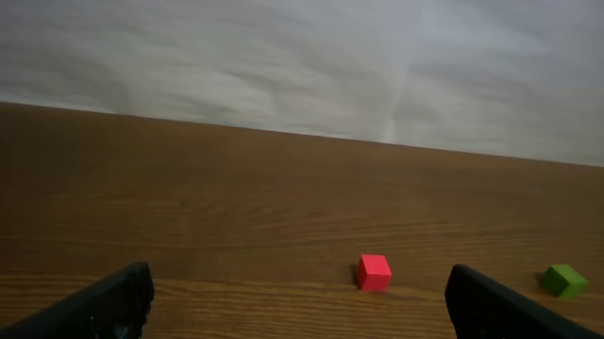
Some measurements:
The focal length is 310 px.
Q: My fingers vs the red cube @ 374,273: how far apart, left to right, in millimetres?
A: right: 68
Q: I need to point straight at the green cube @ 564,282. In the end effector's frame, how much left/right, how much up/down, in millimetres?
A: right: 290, down: 191
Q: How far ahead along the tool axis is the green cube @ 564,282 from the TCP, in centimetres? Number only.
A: 19.6
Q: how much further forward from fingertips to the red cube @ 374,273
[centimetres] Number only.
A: 15.9
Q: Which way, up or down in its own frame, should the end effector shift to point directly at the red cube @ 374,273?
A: down
